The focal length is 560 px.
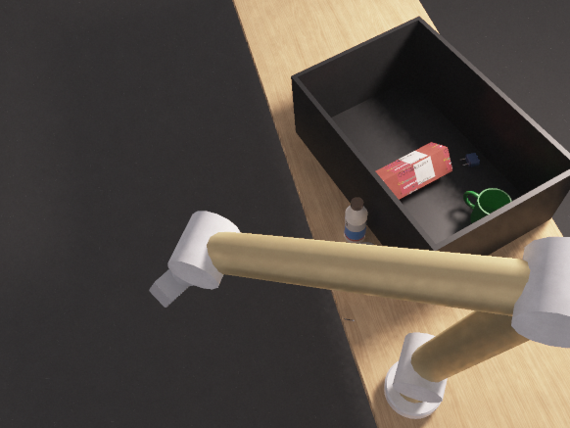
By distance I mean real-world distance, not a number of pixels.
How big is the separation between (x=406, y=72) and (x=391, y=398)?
960mm

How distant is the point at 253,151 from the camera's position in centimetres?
279.5

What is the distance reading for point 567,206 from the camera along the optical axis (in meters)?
2.500

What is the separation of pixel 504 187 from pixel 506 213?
301mm

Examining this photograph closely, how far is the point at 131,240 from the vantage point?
101.19 inches

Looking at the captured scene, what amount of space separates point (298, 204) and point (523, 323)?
195.3 cm

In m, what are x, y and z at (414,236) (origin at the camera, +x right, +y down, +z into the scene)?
(0.280, 0.049, 1.213)

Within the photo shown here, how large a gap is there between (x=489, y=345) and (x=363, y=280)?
0.207 metres

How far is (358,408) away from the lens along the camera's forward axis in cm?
209.9

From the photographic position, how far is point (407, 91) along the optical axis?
66.29 inches

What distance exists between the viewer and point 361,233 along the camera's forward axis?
4.557 ft

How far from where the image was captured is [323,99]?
1571 mm

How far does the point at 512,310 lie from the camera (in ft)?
2.278

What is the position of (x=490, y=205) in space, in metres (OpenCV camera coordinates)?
(0.525, -0.022, 1.441)

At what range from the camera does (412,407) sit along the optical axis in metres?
1.170

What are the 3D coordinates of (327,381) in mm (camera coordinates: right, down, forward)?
(166, 654, 2163)

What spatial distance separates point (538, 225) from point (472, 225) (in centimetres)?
33.2
